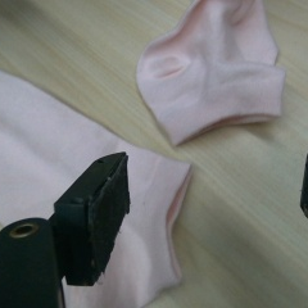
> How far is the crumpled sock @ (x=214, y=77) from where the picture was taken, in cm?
15.1 centimeters.
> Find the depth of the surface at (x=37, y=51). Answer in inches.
8.4 inches.
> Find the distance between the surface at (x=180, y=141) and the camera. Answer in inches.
6.2 inches.
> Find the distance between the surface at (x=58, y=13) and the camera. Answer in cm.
22.4 centimeters.
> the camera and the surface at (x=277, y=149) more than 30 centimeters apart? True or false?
False.
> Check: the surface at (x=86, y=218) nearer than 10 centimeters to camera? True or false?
True.
